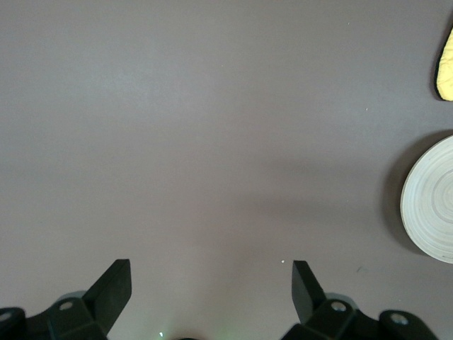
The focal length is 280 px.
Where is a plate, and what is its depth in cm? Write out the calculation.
Pixel: (427, 197)
Edges: (426, 151), (426, 253)
Apparent size = 253 − 151 = 102 px
Physical size ≈ 23.6 cm
Depth = focal length × physical size / apparent size = 280 × 23.6 / 102 = 64.8 cm
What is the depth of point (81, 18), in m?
0.555
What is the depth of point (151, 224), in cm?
63.6
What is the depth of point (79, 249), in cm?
64.8
